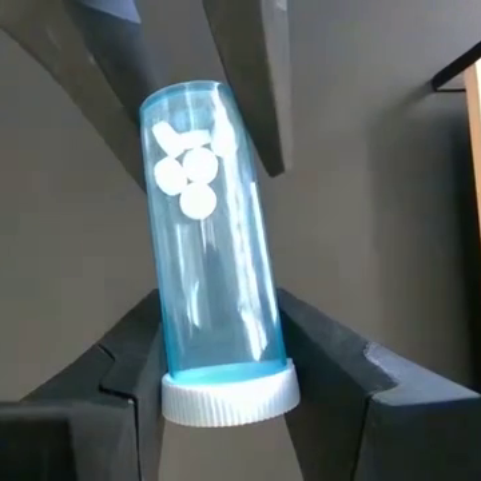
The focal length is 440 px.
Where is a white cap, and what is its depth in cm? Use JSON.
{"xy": [238, 402], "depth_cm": 7.1}
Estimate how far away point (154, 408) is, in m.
0.074
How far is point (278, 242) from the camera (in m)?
0.309
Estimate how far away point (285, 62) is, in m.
0.089
